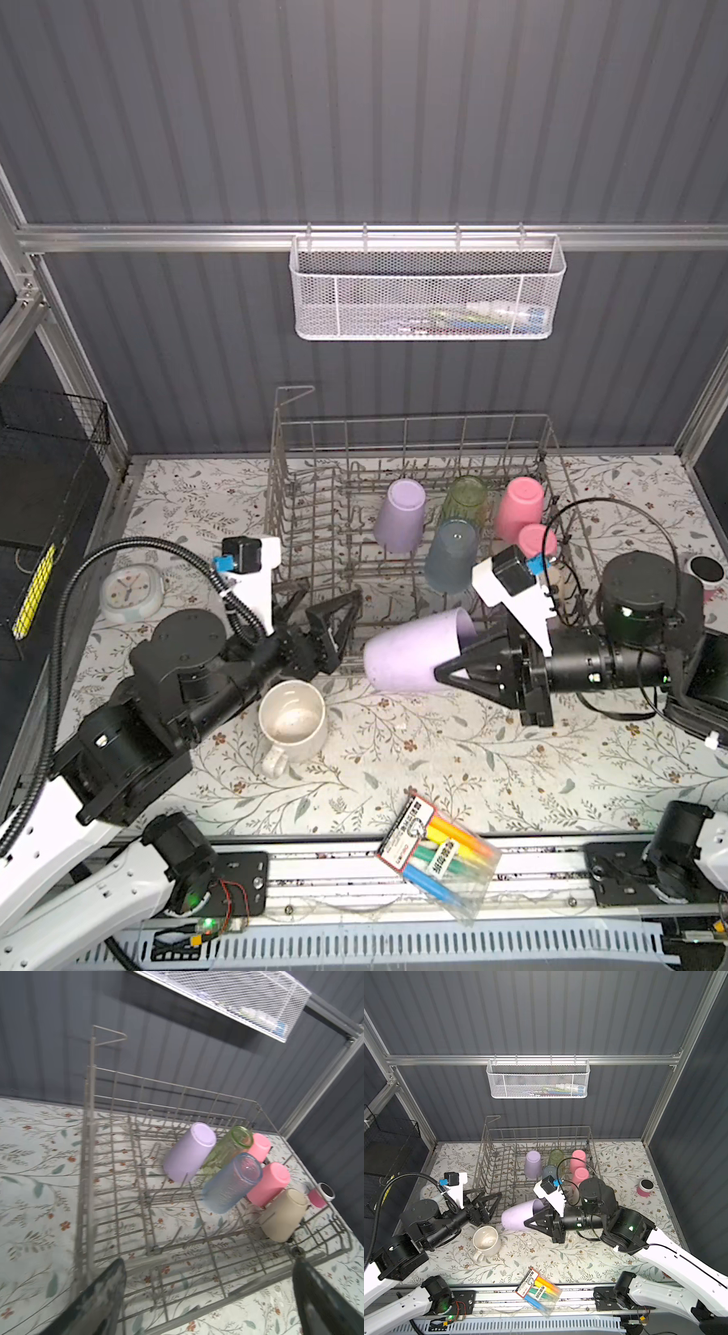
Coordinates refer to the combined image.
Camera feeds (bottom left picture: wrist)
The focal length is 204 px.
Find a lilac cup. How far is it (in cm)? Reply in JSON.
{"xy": [188, 1156], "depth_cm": 42.9}
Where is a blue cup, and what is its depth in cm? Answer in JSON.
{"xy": [232, 1187], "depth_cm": 40.9}
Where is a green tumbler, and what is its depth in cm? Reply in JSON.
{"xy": [227, 1150], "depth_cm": 46.9}
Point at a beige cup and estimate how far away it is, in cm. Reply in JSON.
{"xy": [285, 1214], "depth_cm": 44.2}
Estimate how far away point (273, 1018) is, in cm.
48.9
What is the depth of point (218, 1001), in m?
0.427
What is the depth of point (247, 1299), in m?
0.412
